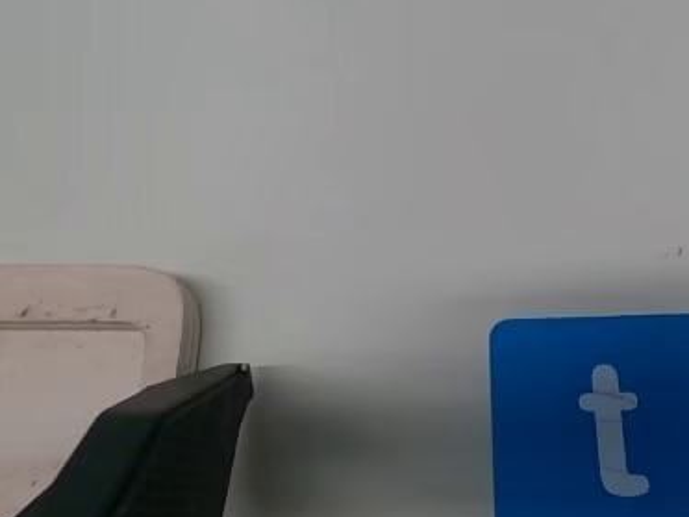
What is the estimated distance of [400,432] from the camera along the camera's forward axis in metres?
0.104

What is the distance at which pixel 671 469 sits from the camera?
0.284 ft

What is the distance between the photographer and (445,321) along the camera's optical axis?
110 mm

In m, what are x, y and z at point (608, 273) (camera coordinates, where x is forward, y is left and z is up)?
(0.109, -0.041, -0.002)

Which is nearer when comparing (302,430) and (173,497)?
(173,497)

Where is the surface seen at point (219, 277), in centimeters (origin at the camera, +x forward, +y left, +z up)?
(11.9, 1.9, -0.3)

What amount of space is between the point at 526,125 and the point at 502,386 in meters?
0.050

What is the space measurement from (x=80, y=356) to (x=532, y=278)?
0.071 m

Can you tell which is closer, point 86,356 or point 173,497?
point 173,497

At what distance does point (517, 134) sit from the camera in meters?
0.123

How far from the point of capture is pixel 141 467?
69mm

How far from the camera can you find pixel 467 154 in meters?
0.123

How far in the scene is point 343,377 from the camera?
0.109 meters

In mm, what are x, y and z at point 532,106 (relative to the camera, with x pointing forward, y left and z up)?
(125, -32, 26)

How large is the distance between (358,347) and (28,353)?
0.169 ft

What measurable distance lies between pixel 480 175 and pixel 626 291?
31 mm

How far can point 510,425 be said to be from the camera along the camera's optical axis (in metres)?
0.092

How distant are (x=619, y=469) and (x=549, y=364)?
0.053 feet

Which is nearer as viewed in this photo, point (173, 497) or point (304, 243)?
point (173, 497)

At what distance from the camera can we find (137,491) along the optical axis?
67 mm

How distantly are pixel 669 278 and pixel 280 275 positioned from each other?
60 millimetres
